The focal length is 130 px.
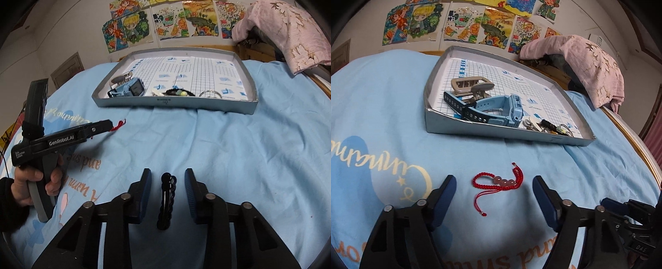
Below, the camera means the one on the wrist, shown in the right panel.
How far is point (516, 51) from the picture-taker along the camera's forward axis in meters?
0.889

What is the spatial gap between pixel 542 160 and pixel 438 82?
199 millimetres

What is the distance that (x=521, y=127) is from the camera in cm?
19.7

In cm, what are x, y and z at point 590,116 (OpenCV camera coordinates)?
(31.4, -9.2, 32.3)

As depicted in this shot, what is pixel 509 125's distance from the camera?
14.8cm

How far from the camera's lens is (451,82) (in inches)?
5.94

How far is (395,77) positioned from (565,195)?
289 mm

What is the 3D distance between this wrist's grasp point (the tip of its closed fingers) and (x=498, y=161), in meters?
0.022

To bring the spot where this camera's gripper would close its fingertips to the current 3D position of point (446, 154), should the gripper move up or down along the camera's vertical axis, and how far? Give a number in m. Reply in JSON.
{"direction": "up", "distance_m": 0.024}

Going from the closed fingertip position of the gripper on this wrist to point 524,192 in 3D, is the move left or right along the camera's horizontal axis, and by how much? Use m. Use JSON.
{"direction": "right", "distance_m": 0.032}

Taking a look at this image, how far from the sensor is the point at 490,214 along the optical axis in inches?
3.94

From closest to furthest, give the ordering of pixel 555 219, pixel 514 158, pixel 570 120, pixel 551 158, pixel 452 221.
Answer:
pixel 555 219 < pixel 452 221 < pixel 514 158 < pixel 551 158 < pixel 570 120

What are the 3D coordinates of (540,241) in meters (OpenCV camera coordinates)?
(0.042, 0.089, 0.086)

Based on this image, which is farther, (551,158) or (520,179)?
(551,158)

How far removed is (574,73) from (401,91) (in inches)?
26.71

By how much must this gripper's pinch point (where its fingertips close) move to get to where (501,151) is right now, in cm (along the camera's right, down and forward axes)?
(0.9, -2.6, 2.7)

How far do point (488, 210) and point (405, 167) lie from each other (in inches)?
3.43

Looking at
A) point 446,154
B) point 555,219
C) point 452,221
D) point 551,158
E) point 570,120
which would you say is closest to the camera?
point 555,219

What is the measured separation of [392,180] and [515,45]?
120.2 cm

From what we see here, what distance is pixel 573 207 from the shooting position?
6.4 centimetres

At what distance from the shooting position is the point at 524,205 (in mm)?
114

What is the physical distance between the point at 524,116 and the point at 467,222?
184mm

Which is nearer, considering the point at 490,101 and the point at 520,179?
the point at 520,179

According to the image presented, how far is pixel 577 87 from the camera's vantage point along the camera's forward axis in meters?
0.503

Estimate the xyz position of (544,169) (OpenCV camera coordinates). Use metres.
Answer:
(0.067, 0.034, 0.159)

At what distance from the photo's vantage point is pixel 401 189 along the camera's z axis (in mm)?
82

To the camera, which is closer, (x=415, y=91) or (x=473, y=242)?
(x=473, y=242)
